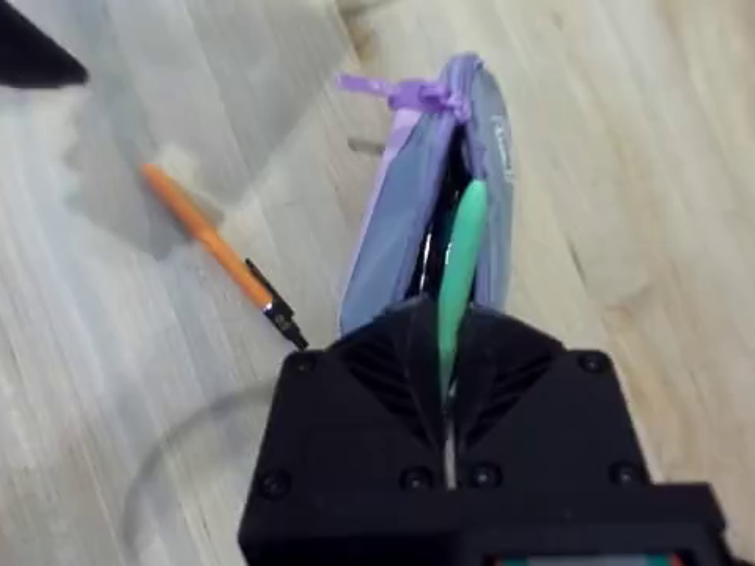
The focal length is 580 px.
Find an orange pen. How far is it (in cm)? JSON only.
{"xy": [244, 274], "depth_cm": 34.5}
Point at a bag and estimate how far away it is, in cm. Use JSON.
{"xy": [447, 150], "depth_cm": 28.4}
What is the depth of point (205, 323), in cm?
34.6
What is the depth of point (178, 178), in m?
0.35
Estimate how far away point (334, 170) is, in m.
0.37
